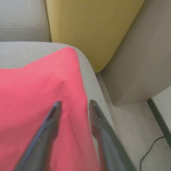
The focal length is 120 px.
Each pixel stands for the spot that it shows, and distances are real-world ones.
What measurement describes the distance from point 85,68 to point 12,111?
0.228 meters

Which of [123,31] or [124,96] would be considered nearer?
[123,31]

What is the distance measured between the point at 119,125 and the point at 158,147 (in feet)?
0.713

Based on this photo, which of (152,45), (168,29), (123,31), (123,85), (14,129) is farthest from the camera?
(123,85)

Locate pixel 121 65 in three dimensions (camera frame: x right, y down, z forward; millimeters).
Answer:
(163, -92, 559)

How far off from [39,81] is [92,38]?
35.9cm

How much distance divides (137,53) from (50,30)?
36.4cm

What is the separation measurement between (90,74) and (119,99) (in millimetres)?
330

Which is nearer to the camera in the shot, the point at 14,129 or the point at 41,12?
the point at 14,129

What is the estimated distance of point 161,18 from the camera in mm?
368

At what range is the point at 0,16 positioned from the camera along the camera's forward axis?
396 millimetres

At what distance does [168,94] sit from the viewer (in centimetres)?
60.9

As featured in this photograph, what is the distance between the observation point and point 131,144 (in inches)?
22.28

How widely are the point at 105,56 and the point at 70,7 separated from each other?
269mm

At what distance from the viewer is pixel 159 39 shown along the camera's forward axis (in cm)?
38.0

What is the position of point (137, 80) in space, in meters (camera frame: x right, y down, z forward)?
(0.204, -0.017, 0.486)

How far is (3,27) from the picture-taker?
392 mm

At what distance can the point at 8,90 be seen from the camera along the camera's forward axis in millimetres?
164

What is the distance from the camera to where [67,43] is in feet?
1.537

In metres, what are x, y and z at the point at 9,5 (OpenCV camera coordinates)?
(-0.291, -0.308, 0.436)

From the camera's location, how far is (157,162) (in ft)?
1.797

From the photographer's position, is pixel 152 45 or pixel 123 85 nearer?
pixel 152 45

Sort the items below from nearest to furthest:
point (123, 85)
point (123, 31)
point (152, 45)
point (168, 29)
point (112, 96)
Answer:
point (168, 29) < point (152, 45) < point (123, 31) < point (123, 85) < point (112, 96)
